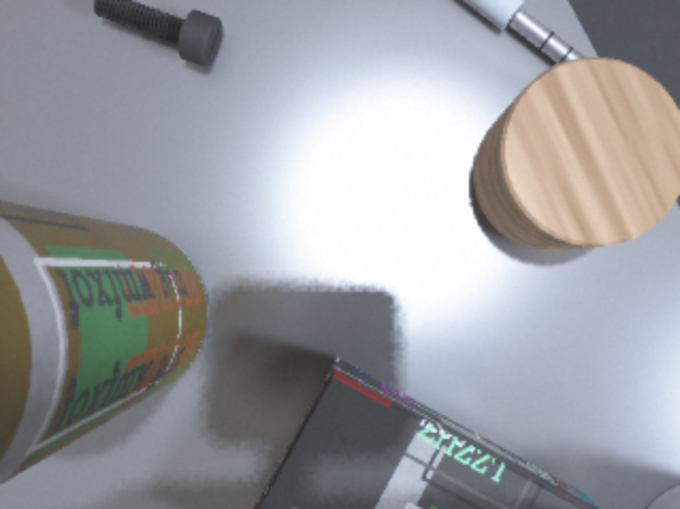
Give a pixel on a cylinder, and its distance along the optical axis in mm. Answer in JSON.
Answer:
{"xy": [583, 158], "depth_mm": 168}

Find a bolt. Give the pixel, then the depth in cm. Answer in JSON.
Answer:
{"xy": [188, 33], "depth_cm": 20.2}

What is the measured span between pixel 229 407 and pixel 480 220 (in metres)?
0.10

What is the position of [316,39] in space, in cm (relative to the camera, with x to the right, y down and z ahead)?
(-0.7, -6.8, 21.6)

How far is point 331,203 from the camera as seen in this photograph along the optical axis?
8.46 inches

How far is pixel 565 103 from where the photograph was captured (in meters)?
0.17

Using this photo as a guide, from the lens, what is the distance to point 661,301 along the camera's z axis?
21.1 cm

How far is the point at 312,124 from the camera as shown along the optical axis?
21.6 centimetres

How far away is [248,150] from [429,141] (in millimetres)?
57

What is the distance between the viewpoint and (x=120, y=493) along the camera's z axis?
21.5cm

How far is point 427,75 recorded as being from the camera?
21.5 cm

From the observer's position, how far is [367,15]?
21.6cm

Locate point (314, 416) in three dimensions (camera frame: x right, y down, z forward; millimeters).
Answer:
(-7, 44, 184)

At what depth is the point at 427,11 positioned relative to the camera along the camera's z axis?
215 mm
